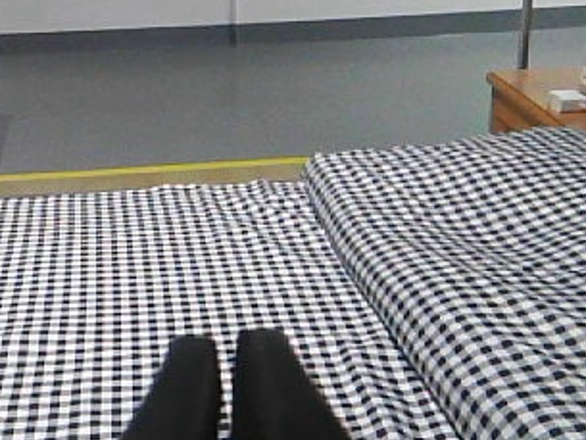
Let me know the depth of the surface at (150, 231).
4.4 ft

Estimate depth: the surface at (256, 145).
10.8 ft

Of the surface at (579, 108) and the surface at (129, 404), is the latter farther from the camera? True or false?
False

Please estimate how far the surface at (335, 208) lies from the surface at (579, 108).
2.6 ft

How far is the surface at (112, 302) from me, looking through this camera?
3.8 ft

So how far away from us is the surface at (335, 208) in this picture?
4.3 ft

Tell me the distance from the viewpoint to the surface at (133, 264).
4.1 ft

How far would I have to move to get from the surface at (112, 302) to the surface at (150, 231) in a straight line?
0.7 ft

